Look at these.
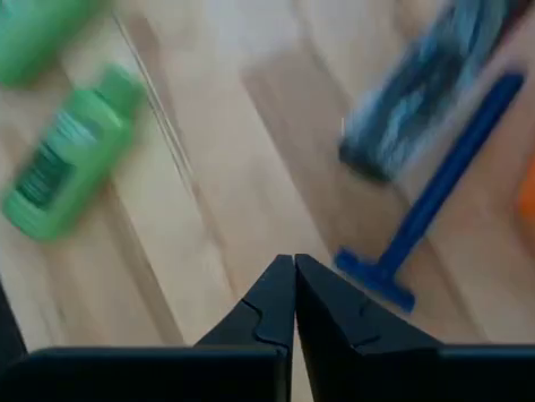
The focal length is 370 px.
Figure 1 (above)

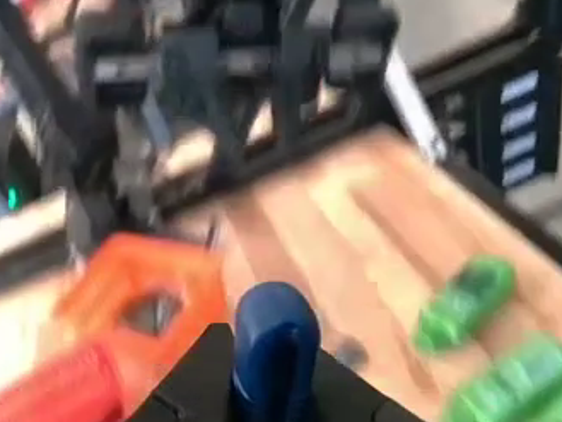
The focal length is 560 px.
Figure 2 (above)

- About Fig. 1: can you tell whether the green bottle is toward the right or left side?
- left
